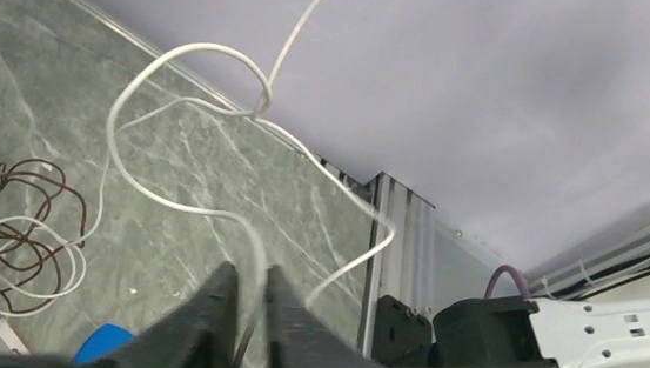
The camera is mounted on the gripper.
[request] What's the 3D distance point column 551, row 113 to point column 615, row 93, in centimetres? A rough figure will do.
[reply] approx. 6 cm
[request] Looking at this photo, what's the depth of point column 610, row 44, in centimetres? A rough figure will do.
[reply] approx. 54 cm
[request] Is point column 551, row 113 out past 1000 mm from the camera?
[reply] no
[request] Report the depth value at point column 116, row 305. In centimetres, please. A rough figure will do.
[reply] approx. 35 cm
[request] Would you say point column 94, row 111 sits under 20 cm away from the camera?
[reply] no
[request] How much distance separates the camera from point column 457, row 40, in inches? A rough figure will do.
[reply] approx. 22 in
